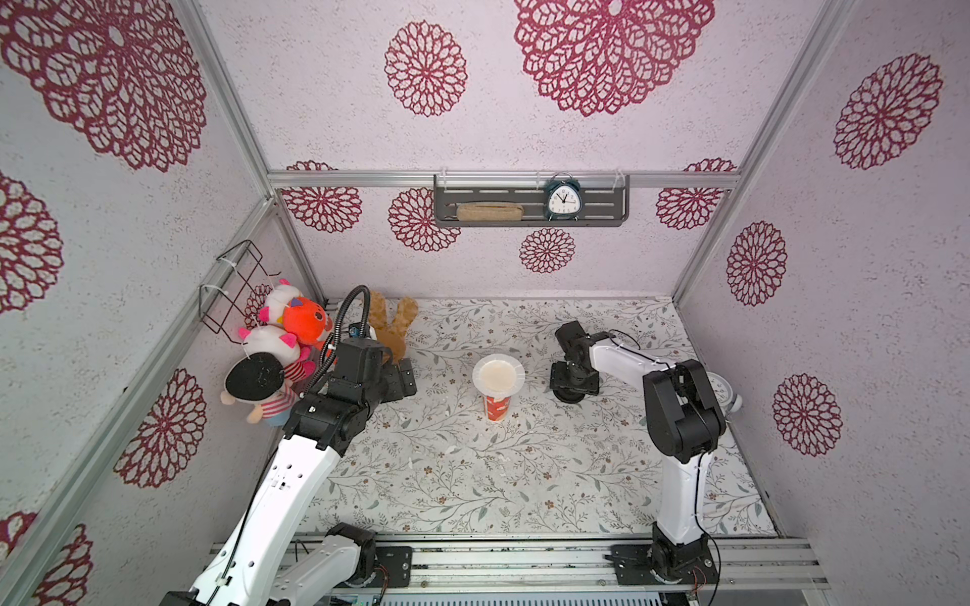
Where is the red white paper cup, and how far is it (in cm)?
(497, 409), 89.9 cm
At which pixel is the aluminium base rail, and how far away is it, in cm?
(742, 563), 77.2 cm
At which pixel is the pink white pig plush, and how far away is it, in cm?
(293, 357), 88.9 cm
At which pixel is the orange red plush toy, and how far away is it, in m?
(301, 315), 0.888 m
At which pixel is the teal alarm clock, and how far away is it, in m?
(563, 199), 0.914 m
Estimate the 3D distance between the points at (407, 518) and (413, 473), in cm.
9.5
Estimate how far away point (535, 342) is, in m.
1.134
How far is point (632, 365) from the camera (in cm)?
63.4
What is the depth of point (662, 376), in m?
0.563
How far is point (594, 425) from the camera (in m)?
0.961
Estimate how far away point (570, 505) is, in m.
0.836
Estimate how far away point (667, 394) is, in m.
0.553
